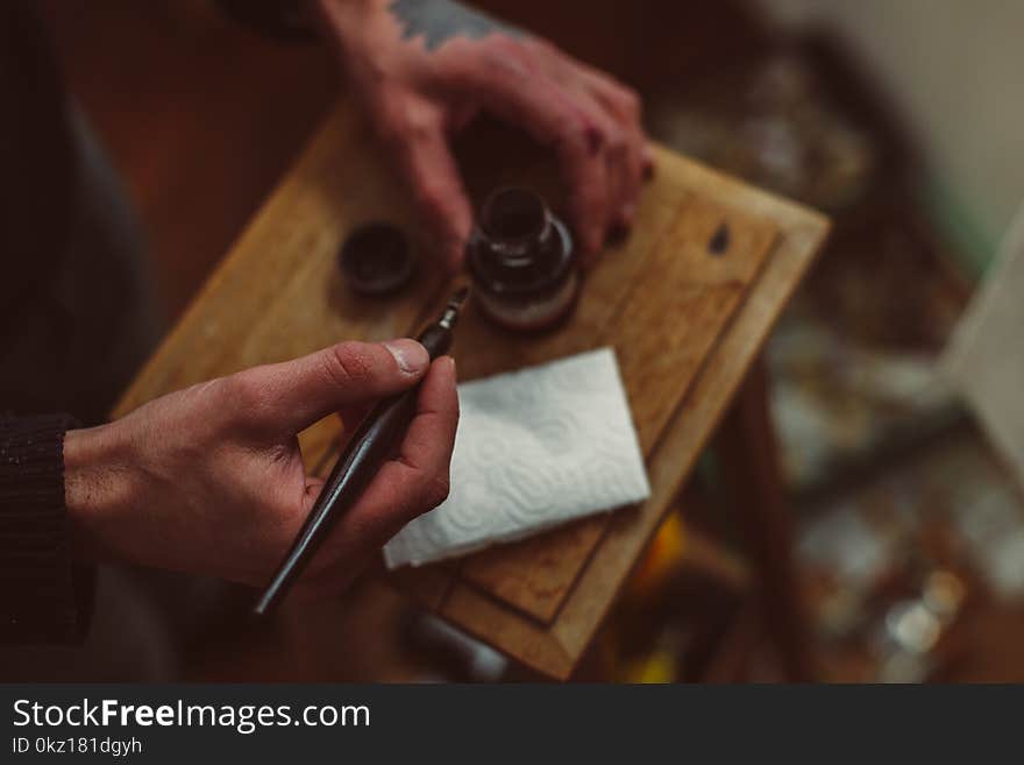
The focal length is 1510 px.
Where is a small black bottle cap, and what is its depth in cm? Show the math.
Position in the image: (376, 259)
Edge pixels: (338, 257), (414, 260)
Size in pixels = sqrt((414 - 338)^2 + (260 - 257)^2) = 76 px
Real size ≈ 3.7 cm
Depth = focal length * real size / size in pixels = 1510 * 3.7 / 76 = 73.5 cm
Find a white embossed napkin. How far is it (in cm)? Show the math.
Position in the image: (531, 458)
Edge pixels: (386, 562), (624, 390)
Size in pixels = sqrt((624 - 386)^2 + (562 - 390)^2) = 294 px
Real size ≈ 13.0 cm
Depth = focal length * real size / size in pixels = 1510 * 13.0 / 294 = 66.8 cm
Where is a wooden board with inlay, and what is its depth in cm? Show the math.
Position in the image: (627, 303)
Edge pixels: (197, 303), (738, 379)
Size in pixels = sqrt((738 - 197)^2 + (379 - 303)^2) = 546 px
Real size ≈ 25.8 cm
Depth = focal length * real size / size in pixels = 1510 * 25.8 / 546 = 71.4 cm
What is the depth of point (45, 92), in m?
0.74
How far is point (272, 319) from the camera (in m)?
0.72
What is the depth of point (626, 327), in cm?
70.4
